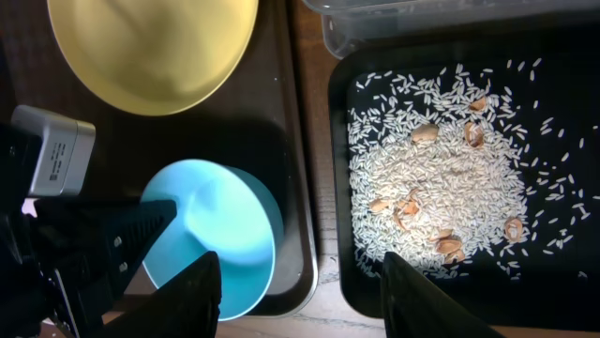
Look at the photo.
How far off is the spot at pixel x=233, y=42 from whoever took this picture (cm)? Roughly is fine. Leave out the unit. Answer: 24
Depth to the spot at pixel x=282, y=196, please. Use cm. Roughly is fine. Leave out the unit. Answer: 26
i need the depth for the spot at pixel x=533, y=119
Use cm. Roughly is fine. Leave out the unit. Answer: 21
